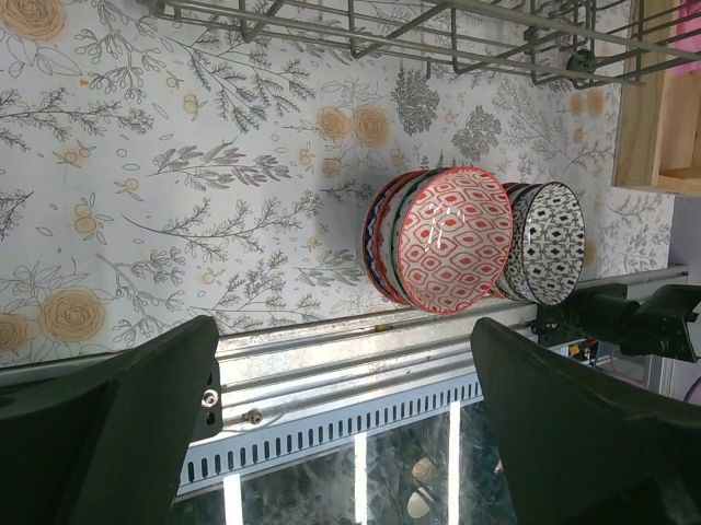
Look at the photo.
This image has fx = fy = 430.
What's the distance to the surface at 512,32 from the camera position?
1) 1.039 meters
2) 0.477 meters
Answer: 2)
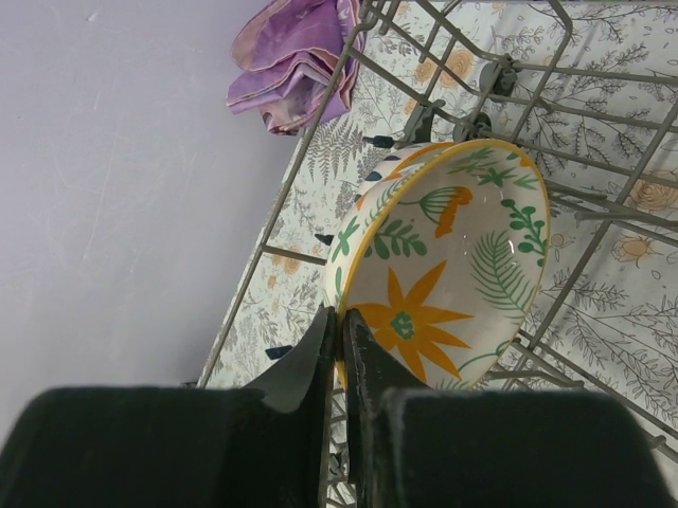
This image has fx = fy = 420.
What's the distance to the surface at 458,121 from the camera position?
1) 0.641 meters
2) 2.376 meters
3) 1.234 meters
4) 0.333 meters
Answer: 4)
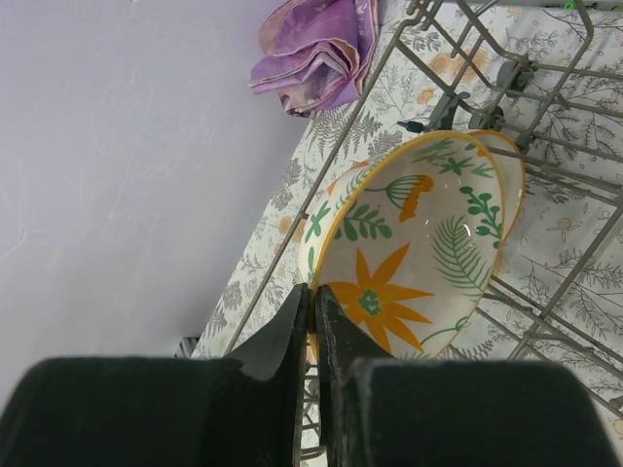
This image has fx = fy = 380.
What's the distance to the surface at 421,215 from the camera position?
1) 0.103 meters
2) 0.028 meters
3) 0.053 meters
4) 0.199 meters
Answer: 4)
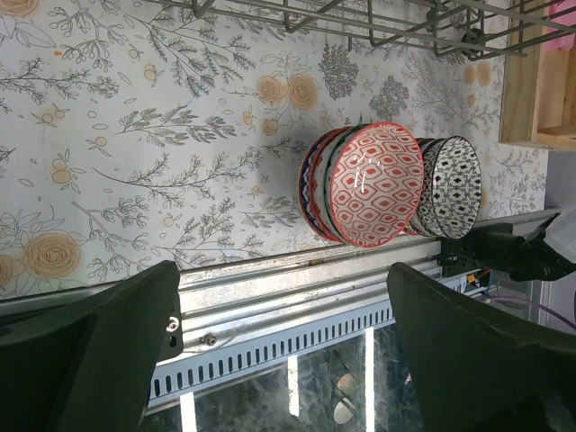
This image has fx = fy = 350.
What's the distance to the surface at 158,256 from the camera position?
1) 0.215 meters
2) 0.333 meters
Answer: 2)
